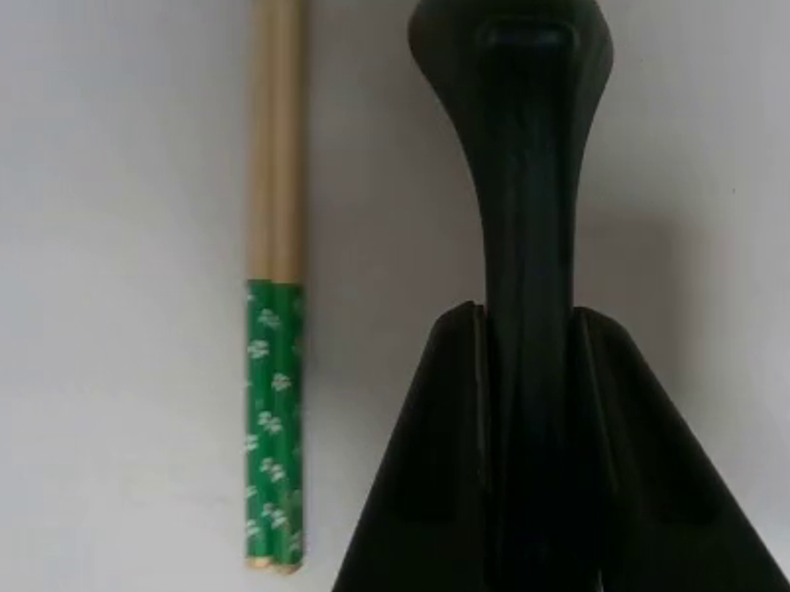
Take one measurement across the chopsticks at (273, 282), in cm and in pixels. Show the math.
True span ≈ 1.3 cm
Opposite edges: (248, 282), (301, 283)
Span in the image = √((301 − 248)² + (283 − 282)²) = 53 px
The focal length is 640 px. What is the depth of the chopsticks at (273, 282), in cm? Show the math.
Depth = focal length × true span ÷ span in the image = 640 × 1.3 ÷ 53 = 15.7 cm
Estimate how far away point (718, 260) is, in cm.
16.6
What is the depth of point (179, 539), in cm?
17.3
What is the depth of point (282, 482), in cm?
16.1
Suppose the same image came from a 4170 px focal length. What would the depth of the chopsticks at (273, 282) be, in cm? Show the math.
Depth = focal length × true span ÷ span in the image = 4170 × 1.3 ÷ 53 = 102.3 cm
